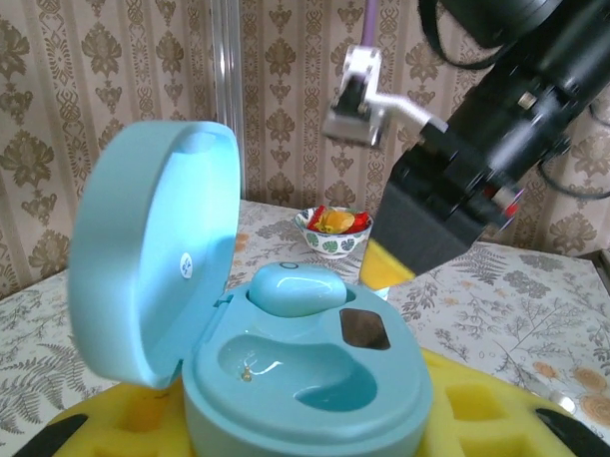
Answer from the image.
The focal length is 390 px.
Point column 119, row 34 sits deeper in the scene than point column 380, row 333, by 51.4 cm.
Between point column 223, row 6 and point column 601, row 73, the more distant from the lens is point column 223, row 6.
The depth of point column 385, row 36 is 67.8 cm.
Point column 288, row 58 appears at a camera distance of 76.4 cm.
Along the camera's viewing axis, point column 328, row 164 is 80.5 cm out.
